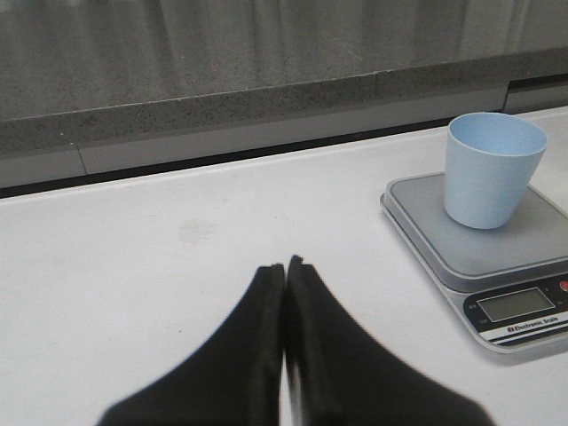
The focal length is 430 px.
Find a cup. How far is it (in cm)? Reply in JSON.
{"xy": [476, 170], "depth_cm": 35.4}
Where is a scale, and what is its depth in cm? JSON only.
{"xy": [501, 277], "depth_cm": 35.1}
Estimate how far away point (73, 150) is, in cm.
52.5
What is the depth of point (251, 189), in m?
0.521
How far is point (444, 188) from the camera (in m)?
0.445
